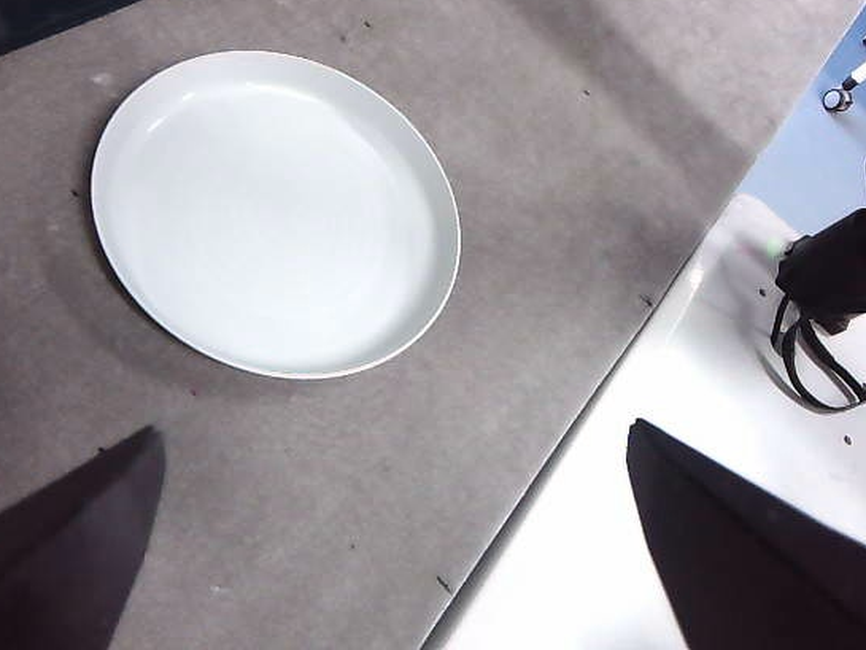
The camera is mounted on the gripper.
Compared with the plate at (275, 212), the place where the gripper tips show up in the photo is lower.
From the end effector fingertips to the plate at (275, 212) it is 266 mm.
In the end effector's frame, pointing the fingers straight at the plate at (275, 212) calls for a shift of 65 mm left and 32 mm down.
